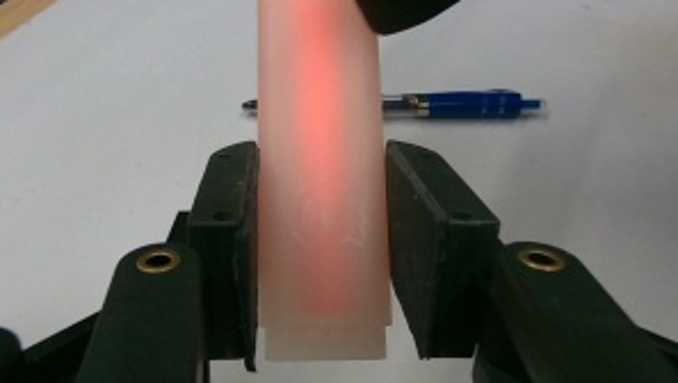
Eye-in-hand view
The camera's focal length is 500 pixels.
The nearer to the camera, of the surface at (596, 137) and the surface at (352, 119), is the surface at (352, 119).
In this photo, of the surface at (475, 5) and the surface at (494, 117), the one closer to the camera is the surface at (494, 117).
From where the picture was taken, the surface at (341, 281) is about 9.0 cm away.
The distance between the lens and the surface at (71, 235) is 22.6 cm.
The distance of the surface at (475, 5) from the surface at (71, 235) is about 26.7 cm.
